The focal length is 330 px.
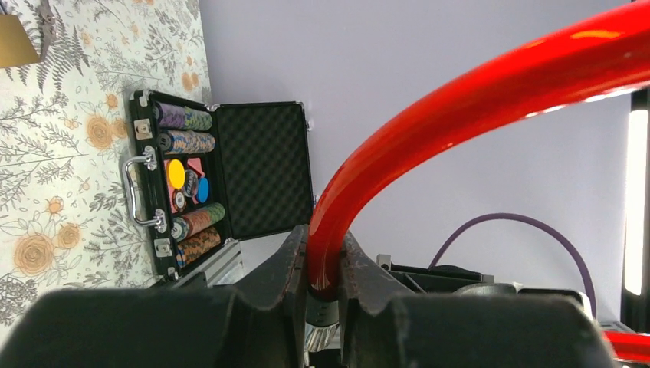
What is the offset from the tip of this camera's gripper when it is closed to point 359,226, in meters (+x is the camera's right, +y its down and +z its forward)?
(0.085, 0.080, 0.687)

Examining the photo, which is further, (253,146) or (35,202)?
(253,146)

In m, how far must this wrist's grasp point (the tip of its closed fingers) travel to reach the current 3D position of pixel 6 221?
0.344

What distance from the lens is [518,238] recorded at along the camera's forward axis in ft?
2.614

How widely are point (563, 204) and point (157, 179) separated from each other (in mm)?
865

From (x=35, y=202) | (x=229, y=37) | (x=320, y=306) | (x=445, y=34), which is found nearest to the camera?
(x=320, y=306)

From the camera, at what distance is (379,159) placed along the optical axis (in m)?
0.079

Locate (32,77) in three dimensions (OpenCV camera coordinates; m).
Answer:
(-0.315, -0.117, 0.349)

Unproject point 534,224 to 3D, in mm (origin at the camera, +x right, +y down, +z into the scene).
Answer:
(499, 88, 784)

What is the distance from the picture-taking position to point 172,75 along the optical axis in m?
0.624

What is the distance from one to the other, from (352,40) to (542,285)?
757mm

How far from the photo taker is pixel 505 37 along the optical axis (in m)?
0.735

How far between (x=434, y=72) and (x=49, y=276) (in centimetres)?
77.6

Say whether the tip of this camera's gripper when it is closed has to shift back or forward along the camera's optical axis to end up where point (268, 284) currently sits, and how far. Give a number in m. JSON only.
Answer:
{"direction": "back", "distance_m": 0.071}

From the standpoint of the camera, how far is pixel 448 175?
0.794m

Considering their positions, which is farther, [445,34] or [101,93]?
[445,34]

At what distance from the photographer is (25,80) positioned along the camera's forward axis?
341 mm

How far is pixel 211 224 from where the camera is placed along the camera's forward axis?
638mm

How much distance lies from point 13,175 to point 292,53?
60.8 centimetres

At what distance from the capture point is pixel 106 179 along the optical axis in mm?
438

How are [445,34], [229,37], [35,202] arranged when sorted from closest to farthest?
[35,202], [445,34], [229,37]

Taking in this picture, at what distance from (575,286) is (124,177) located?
0.991 meters

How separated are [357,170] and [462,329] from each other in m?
0.057

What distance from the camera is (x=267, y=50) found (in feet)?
2.614

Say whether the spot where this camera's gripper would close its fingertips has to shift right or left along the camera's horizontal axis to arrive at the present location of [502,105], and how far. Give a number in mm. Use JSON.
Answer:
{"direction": "right", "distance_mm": 34}

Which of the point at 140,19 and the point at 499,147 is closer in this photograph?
the point at 140,19

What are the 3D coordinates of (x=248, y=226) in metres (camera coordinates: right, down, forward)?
(-0.178, 0.089, 0.752)
